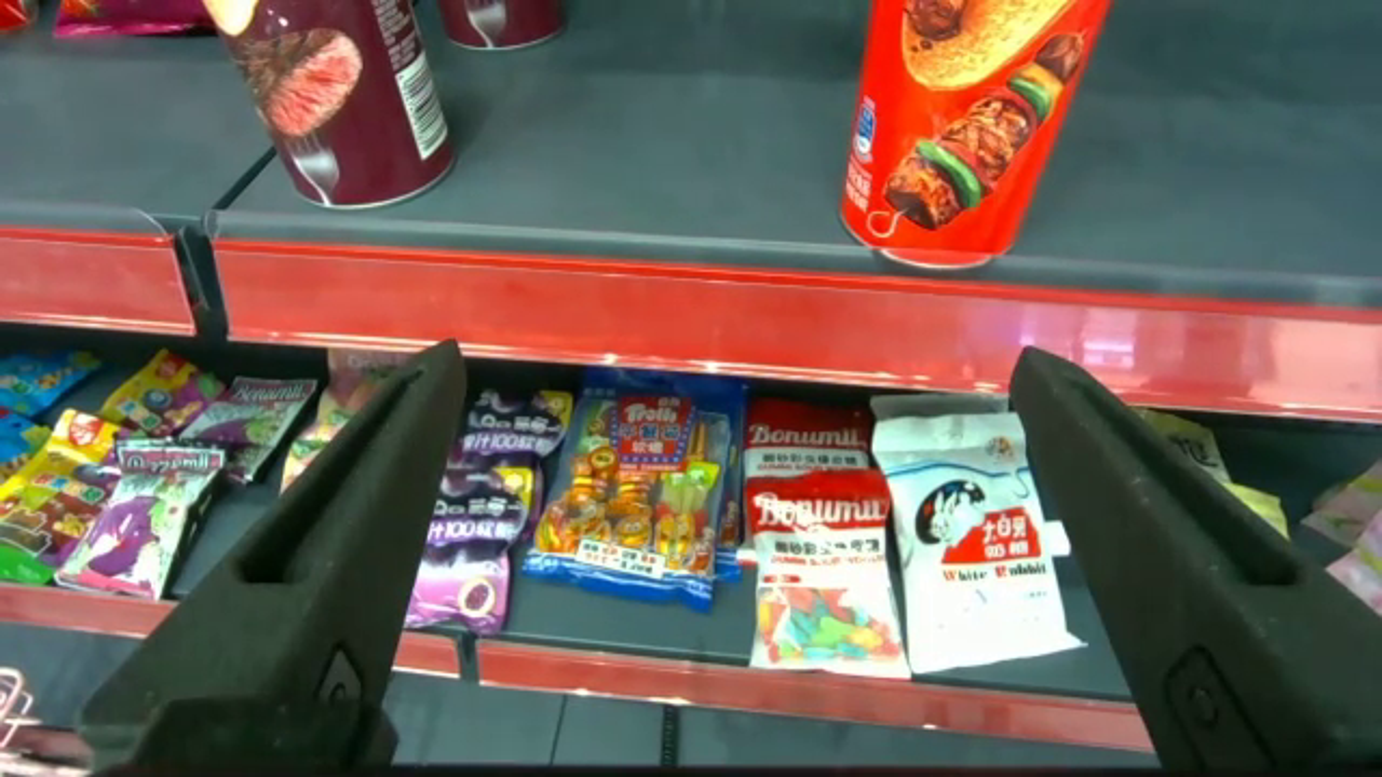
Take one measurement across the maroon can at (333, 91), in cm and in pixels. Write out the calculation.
Real span ≈ 6.2 cm
Opposite edges: (259, 113), (425, 65)
Span in pixels = √((425 - 259)² + (113 - 65)²) = 173 px
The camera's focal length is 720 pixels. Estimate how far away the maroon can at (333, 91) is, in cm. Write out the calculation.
Distance = focal length × real span / span in pixels = 720 × 6.2 / 173 = 25.8 cm
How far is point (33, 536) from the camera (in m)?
0.661
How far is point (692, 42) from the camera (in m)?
0.376
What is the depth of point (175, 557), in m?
0.660
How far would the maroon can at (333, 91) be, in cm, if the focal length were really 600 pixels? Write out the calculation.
Distance = focal length × real span / span in pixels = 600 × 6.2 / 173 = 21.5 cm
